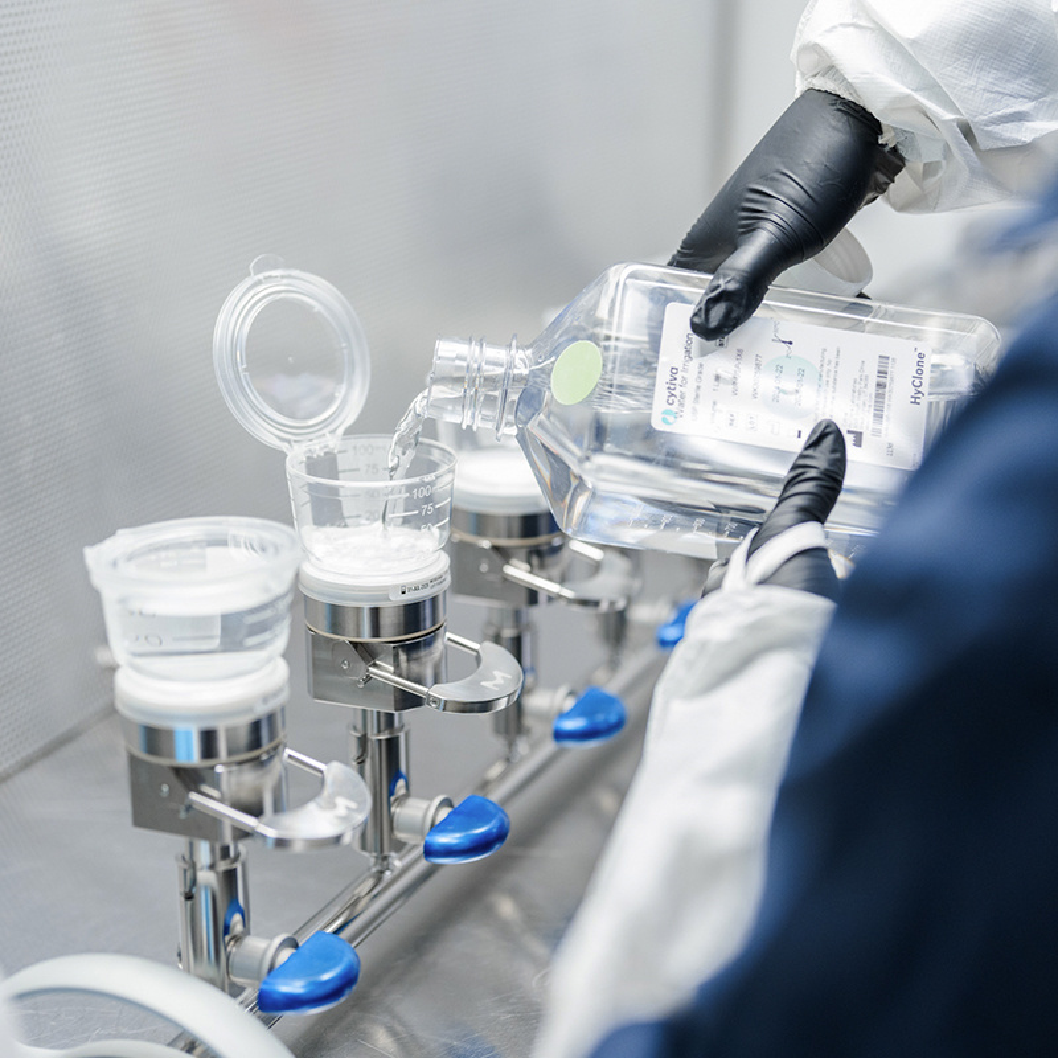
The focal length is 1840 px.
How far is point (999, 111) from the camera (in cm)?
70.0
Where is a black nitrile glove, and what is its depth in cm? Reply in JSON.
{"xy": [783, 204], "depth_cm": 69.8}
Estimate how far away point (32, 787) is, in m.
0.757
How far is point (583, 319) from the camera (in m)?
0.711
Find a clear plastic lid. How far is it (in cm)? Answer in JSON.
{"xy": [290, 356], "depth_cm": 69.7}
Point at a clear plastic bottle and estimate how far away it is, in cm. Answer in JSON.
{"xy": [713, 406], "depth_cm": 64.9}
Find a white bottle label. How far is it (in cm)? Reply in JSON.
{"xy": [794, 388], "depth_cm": 64.8}
